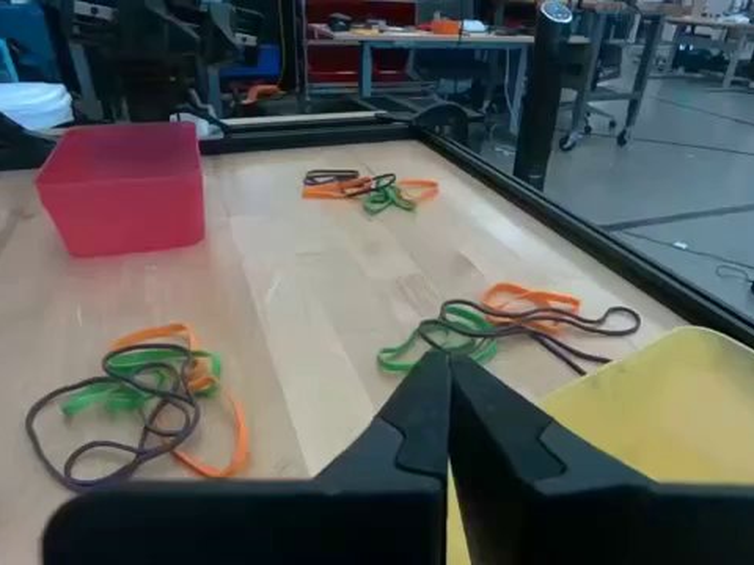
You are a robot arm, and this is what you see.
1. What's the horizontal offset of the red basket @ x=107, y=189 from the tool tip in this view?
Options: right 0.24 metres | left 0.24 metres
left 0.24 metres
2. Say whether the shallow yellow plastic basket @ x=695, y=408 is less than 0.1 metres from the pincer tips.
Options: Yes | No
No
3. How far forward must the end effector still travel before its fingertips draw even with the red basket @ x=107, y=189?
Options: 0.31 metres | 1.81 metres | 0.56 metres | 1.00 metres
0.31 metres
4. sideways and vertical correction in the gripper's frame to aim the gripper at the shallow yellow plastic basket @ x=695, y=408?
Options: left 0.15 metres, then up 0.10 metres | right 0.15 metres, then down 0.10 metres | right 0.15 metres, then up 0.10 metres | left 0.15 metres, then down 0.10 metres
right 0.15 metres, then down 0.10 metres
